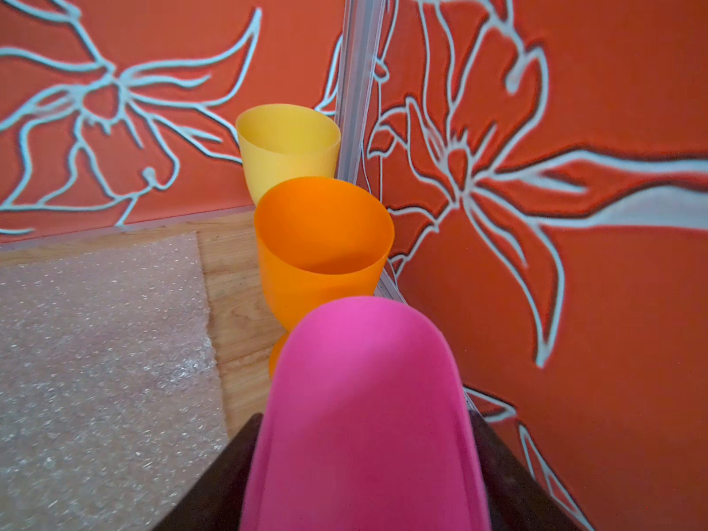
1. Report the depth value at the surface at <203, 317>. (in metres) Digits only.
0.308
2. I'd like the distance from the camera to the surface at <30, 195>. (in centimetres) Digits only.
34.0
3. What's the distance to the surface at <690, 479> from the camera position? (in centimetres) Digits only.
17.2
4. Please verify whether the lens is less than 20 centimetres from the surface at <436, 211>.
No.
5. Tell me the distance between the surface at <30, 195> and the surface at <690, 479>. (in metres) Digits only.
0.613
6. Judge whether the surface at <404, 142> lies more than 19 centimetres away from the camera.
Yes.
